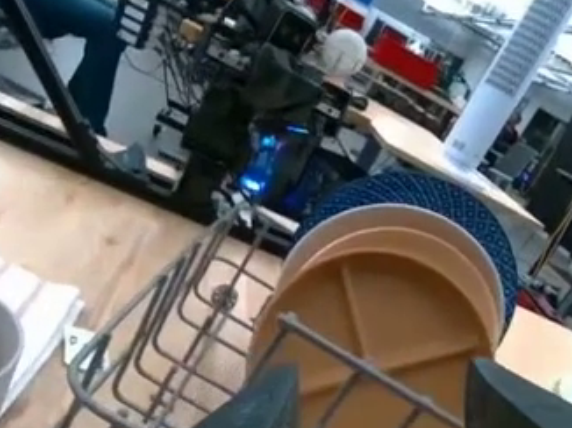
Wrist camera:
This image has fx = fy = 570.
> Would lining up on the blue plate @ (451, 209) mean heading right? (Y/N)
Y.
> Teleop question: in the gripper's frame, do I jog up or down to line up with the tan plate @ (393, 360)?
down
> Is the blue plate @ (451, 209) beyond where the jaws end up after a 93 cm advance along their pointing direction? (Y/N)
N.
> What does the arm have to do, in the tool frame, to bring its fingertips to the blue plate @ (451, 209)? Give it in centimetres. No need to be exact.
10 to the right; 5 down; 40 forward
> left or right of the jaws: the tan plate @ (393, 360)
right
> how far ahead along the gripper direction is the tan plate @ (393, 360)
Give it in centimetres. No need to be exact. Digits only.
29
